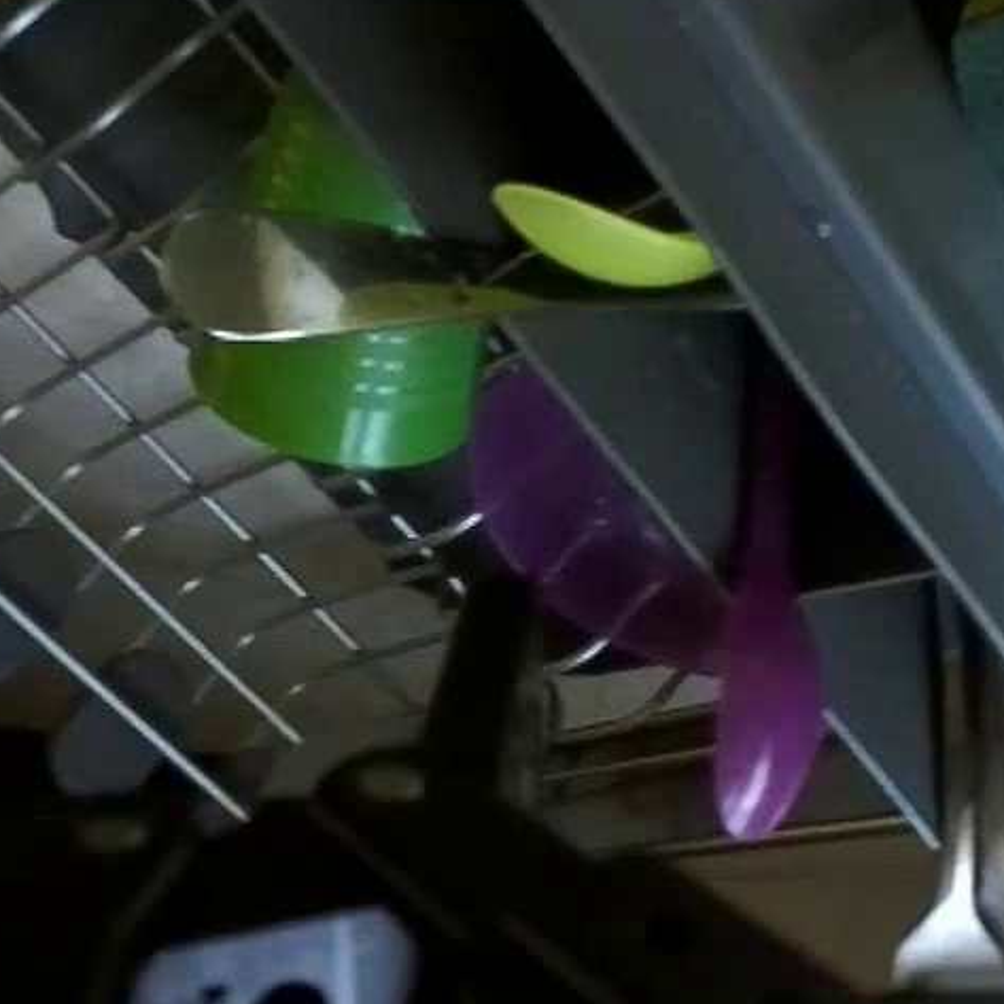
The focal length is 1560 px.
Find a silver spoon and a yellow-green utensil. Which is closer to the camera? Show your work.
Silver spoon: at (272, 279), depth ≈ 29.5 cm
Yellow-green utensil: at (620, 253), depth ≈ 26.6 cm
Depths: 26.6 < 29.5
Closer: yellow-green utensil
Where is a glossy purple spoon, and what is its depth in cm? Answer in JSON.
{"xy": [773, 678], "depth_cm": 31.5}
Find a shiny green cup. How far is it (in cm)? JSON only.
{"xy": [357, 402], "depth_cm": 37.5}
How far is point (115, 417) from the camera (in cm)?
55.0
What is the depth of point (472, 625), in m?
0.144
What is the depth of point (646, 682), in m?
0.561
